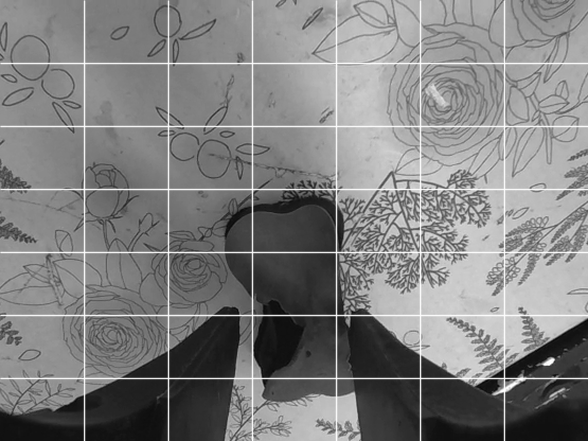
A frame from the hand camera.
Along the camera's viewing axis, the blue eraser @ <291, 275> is 146mm out.
